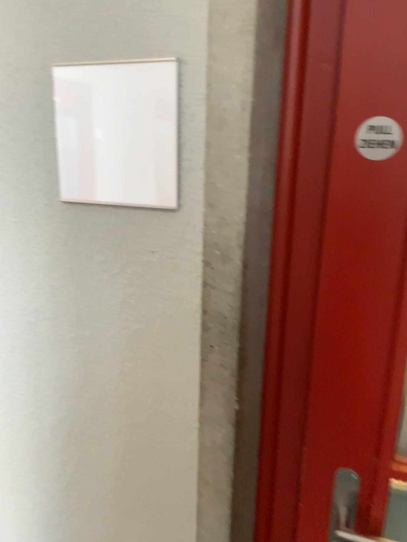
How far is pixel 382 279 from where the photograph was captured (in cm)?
69

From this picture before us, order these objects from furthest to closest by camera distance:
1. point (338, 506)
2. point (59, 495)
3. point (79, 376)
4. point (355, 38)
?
point (59, 495)
point (79, 376)
point (338, 506)
point (355, 38)

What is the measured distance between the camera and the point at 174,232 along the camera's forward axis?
0.73 meters

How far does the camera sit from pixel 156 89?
27.0 inches

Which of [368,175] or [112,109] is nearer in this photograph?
[368,175]

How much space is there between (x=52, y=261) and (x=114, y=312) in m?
0.15

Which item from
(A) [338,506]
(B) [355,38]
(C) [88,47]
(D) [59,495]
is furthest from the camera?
(D) [59,495]

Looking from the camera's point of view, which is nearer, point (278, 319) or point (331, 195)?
point (331, 195)

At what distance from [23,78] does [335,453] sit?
31.7 inches

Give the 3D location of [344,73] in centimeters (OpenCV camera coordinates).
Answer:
(19, -27, 64)

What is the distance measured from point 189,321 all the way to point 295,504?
1.35 feet

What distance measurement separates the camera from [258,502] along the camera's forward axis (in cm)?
87

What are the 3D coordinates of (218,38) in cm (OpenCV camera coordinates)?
(2, -31, 62)

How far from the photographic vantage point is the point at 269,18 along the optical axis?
2.06 ft

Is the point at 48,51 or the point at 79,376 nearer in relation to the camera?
the point at 48,51

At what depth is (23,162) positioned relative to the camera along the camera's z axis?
2.62 feet

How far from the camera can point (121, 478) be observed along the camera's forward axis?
892 mm

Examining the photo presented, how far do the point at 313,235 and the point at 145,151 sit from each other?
0.95 ft

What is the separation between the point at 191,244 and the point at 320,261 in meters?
0.20

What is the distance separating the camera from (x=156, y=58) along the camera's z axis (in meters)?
0.67

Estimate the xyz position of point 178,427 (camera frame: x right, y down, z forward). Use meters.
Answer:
(-0.04, 0.27, 0.81)

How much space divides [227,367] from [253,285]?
0.43 feet

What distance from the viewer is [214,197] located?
67 cm
